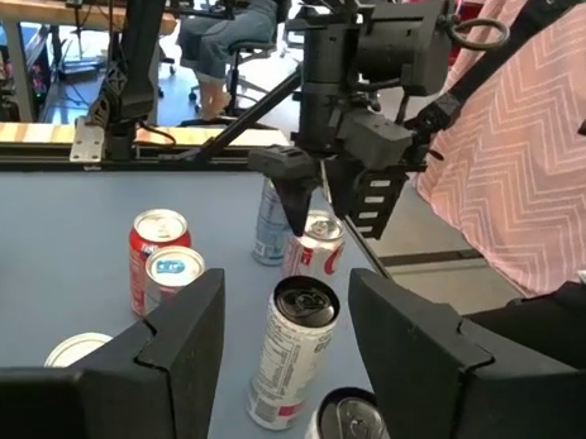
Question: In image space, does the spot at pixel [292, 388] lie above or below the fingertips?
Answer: The spot at pixel [292, 388] appears below the fingertips in the photo.

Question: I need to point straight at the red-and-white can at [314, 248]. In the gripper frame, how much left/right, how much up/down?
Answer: It's 61 millimetres to the right and 137 millimetres down.

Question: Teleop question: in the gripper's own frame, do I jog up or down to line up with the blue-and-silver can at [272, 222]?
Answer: Go down.

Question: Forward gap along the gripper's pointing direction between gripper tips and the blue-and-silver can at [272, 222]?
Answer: About 423 millimetres, forward only.

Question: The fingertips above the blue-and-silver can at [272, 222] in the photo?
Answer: No.

